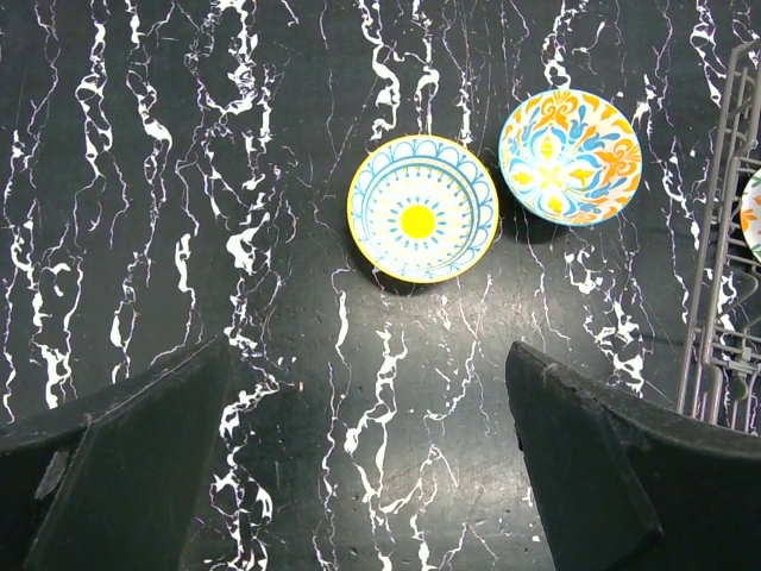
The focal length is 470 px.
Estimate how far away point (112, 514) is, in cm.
8.3
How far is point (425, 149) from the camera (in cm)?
39.0
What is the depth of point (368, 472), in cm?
39.7
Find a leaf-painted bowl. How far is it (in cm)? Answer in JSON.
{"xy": [421, 207], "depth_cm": 42.0}
